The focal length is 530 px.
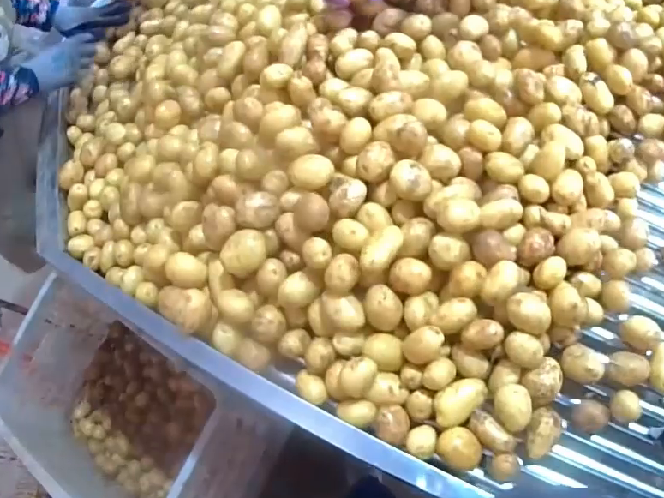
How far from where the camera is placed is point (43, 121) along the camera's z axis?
0.885 metres

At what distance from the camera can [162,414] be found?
111.0 cm

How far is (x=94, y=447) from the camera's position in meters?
1.064

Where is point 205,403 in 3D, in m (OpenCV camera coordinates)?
(-0.281, 0.318, 1.081)

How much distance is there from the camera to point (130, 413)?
3.733 feet

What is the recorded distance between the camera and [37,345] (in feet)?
3.317

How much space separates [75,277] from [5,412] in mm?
506

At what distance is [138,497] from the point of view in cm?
99.6

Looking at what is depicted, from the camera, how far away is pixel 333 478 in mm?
1185

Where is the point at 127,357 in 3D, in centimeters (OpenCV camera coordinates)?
(-50.2, 23.8, 118.9)

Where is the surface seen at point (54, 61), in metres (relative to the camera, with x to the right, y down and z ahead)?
(-0.530, -0.360, 0.844)

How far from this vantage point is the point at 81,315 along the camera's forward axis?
1126 millimetres

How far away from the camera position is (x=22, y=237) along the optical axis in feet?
2.853
